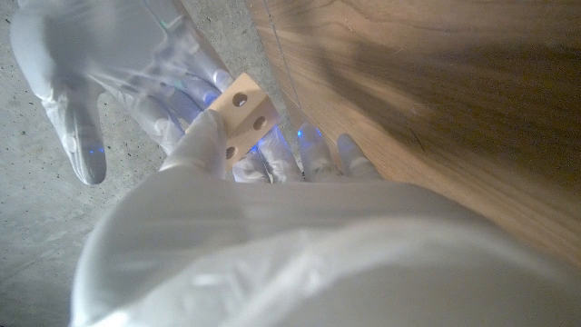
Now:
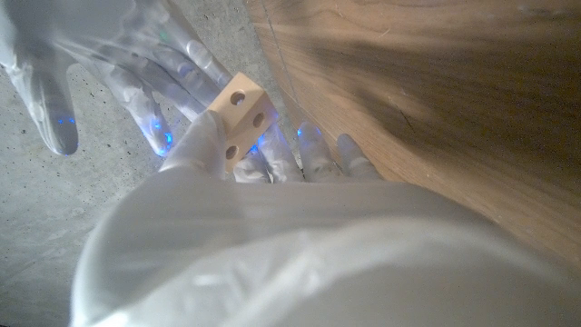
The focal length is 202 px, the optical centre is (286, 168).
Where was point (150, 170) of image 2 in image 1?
[150, 172]
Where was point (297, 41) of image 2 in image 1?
[302, 49]
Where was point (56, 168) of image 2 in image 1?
[56, 169]
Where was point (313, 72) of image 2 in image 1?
[318, 80]
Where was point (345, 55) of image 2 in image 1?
[353, 68]
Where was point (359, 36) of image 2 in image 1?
[369, 52]
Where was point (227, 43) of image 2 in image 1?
[229, 46]
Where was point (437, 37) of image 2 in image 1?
[453, 62]
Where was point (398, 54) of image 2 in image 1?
[410, 73]
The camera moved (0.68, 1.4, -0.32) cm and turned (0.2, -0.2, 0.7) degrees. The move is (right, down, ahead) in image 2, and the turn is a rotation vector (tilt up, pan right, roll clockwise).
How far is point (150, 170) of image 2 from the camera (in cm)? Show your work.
Same point in image 1: (150, 172)
Lens distortion: small
Corrected for the turn = (150, 172) rotated by (-0.2, 0.2, -0.7) degrees = (151, 174)
Shift in y = 174 - 170 = 4 px, too small to triangulate
Depth ~ 73.1 cm
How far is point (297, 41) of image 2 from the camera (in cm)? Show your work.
Same point in image 1: (302, 49)
Lens distortion: small, but non-square pixels can throw off triangulation
Depth ~ 32.5 cm
